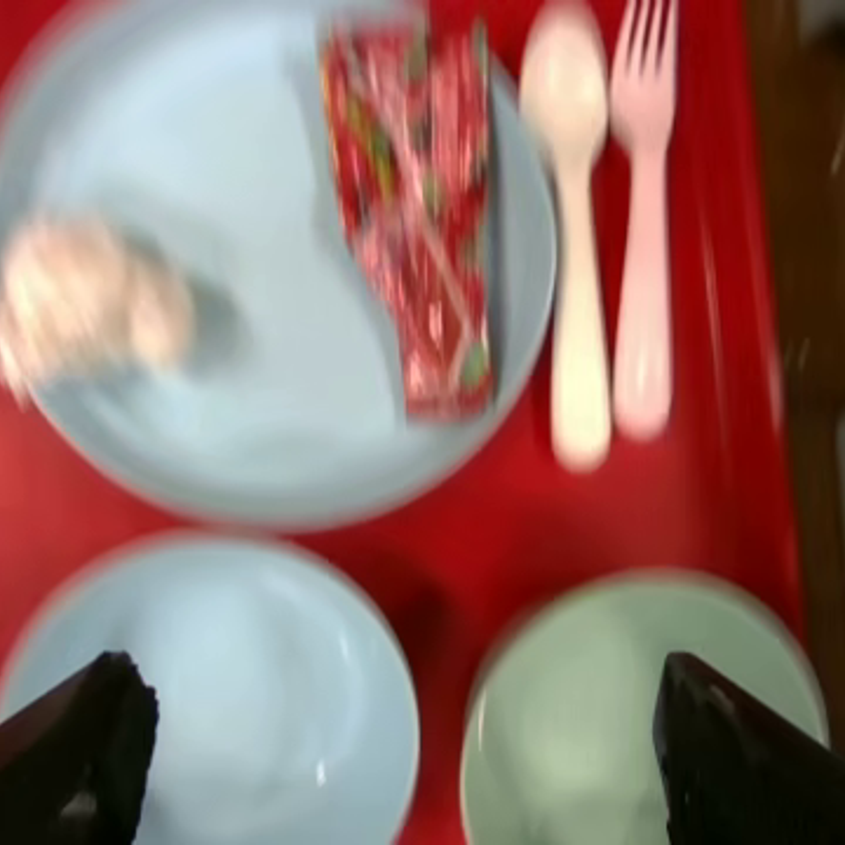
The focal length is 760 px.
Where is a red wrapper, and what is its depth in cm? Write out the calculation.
Pixel: (400, 78)
Opposite edges: (344, 225), (484, 220)
Apparent size = √((484 - 344)² + (225 - 220)²) = 140 px
Physical size ≈ 4.8 cm
Depth = focal length · physical size / apparent size = 760 · 4.8 / 140 = 26.1 cm
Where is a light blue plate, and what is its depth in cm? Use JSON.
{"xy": [160, 120], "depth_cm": 25.9}
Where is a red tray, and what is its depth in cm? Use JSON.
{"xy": [15, 515], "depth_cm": 25.2}
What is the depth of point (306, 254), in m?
0.265
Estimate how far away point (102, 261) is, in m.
0.222
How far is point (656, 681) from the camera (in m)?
0.278
